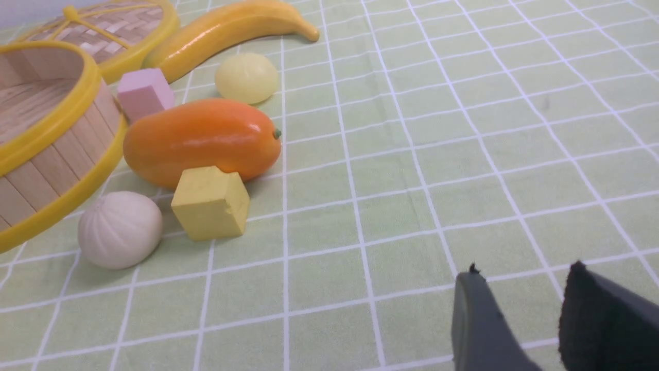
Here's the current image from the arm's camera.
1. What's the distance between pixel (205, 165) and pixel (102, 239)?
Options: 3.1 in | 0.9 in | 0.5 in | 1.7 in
3.1 in
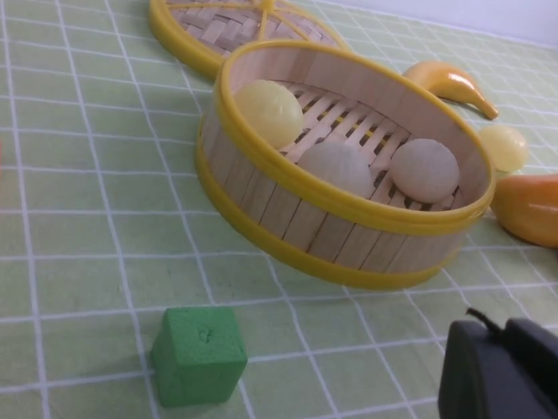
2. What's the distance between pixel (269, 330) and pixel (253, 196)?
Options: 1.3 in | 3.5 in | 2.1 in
3.5 in
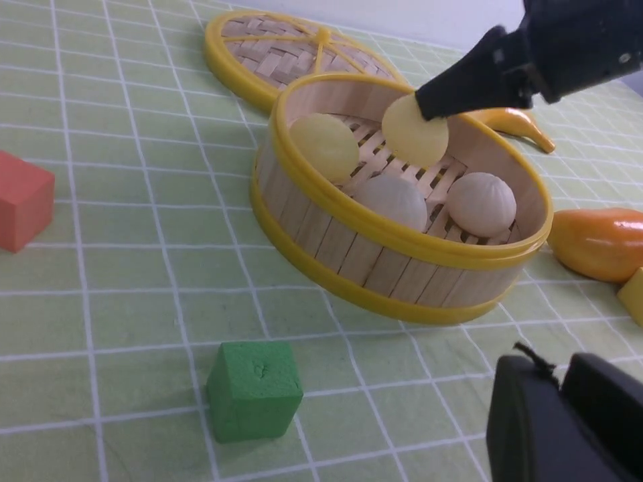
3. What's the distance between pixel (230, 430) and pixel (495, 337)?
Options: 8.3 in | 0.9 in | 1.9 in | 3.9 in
8.3 in
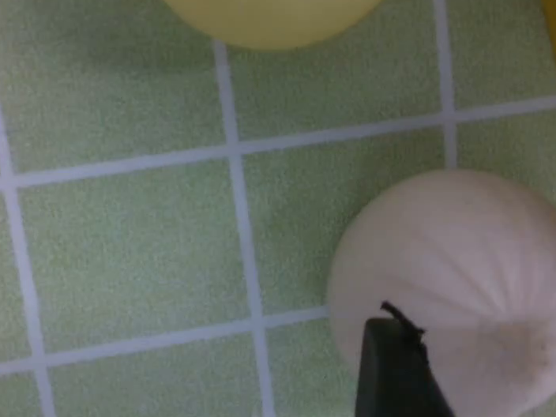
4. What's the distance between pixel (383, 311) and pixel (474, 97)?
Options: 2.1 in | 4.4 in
2.1 in
